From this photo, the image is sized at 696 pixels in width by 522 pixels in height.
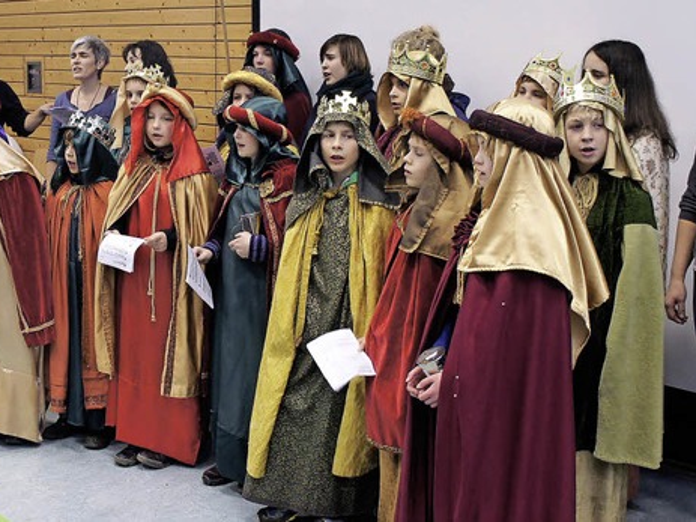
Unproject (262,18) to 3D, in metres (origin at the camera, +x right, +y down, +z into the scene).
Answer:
(-0.57, -1.63, 6.24)

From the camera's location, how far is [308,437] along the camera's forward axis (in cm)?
345

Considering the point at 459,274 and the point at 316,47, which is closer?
the point at 459,274

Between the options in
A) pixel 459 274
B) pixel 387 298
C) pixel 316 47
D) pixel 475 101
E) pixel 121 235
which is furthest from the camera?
pixel 316 47

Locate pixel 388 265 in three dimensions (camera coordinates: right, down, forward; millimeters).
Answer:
(140, 16, 3182)

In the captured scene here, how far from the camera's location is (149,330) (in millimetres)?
4142

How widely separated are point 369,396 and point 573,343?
3.07 feet

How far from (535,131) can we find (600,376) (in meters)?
1.02

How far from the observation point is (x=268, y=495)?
11.5ft

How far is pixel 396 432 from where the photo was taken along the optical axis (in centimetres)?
303

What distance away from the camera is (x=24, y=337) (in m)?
4.34

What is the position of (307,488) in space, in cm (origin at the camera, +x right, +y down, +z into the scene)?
(-15, 84, 343)

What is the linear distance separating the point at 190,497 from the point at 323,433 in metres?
0.83

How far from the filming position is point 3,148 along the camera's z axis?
431 cm

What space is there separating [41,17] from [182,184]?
4.79 m

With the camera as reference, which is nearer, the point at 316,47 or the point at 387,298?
the point at 387,298

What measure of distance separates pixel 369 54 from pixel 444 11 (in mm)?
631

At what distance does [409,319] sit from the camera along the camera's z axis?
9.86 feet

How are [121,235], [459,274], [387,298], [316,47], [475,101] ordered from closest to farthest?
[459,274]
[387,298]
[121,235]
[475,101]
[316,47]

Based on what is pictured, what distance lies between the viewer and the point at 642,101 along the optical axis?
3.60 m

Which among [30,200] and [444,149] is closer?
[444,149]

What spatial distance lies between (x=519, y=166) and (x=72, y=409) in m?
2.93

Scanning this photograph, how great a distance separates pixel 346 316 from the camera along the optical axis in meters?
3.40
